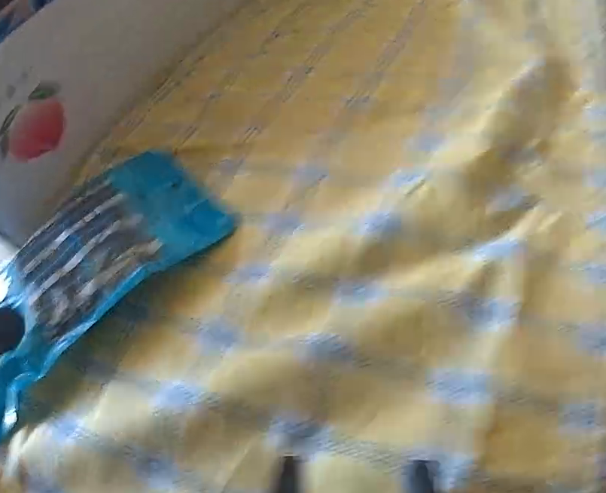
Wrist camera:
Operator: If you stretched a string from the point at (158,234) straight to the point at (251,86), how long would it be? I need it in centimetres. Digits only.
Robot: 12.0
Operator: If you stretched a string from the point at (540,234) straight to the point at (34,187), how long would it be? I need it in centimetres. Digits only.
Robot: 27.7
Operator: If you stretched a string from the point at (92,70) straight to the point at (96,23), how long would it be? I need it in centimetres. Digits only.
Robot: 3.3
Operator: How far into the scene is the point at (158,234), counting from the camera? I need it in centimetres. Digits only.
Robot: 20.9
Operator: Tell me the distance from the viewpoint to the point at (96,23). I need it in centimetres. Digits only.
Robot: 26.7
